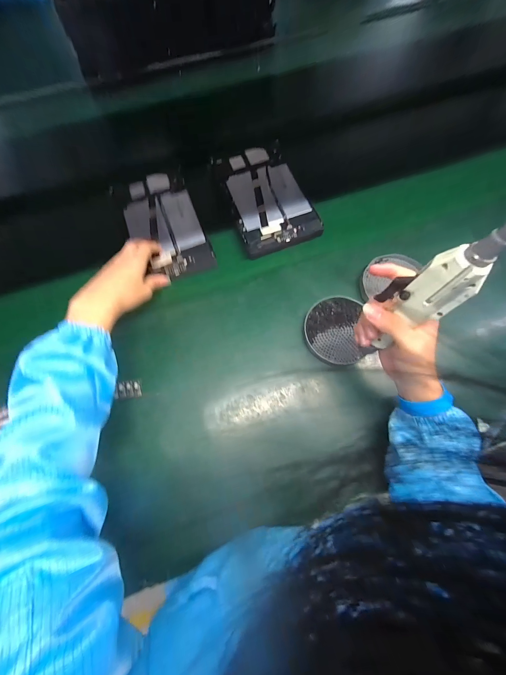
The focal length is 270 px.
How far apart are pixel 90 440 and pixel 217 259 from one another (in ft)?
1.124

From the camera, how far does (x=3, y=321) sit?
606 millimetres

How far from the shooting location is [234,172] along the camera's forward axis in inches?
21.16

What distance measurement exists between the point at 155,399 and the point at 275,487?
0.242m

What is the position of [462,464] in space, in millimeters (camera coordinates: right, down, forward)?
(237, 144, 300)

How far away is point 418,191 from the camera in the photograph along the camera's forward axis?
43.1 centimetres

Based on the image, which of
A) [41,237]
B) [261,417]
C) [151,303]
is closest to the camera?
[261,417]

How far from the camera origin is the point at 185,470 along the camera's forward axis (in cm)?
41.4

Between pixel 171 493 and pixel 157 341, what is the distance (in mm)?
236

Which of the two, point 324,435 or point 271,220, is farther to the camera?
point 271,220

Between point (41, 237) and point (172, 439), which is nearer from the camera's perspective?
point (172, 439)

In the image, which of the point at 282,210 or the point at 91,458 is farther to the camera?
the point at 282,210

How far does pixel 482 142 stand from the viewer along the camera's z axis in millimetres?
941

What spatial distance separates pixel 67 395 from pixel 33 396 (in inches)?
1.25

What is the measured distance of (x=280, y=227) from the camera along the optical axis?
49.4cm

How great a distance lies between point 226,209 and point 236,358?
285 millimetres

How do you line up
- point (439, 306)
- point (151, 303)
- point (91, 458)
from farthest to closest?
point (151, 303) → point (91, 458) → point (439, 306)

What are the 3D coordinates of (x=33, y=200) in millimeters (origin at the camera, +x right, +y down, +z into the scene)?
(-569, -355, 688)

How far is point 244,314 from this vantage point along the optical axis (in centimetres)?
50.4

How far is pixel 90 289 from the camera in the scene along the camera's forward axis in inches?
14.28

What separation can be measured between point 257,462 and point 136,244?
41.6 cm

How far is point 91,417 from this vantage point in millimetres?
315

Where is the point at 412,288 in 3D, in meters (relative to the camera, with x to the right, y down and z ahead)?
(0.152, -0.047, 0.253)
